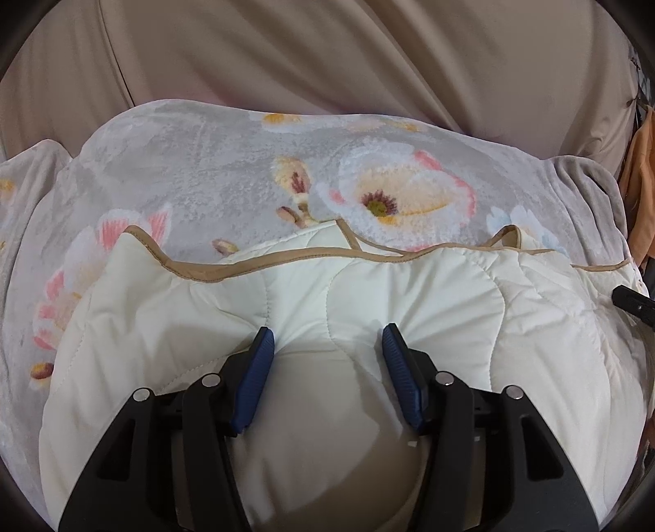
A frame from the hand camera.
Question: What's farther from the viewpoint: the spot at pixel (349, 82) or the spot at pixel (482, 201)?
Answer: the spot at pixel (349, 82)

Question: What's the depth to the spot at pixel (344, 176)?
Answer: 25.7 cm

Question: Estimate the distance from the camera to the spot at pixel (201, 77).
Answer: 28.4 cm

Question: Find the depth of the spot at pixel (451, 148).
Answer: 31.6 cm

Question: In three-dimensional space, how far apart are the spot at pixel (201, 77) and the spot at pixel (451, 148)?
Answer: 41.0 cm

Question: Please report the distance between the lens and the spot at pixel (208, 149).
Answer: 27.8 cm

Question: From the camera, how far is the spot at pixel (321, 143)?
Answer: 29.7 cm

Question: Distance of the spot at pixel (482, 201) relative to the spot at pixel (321, 143)?
Answer: 21.1 cm

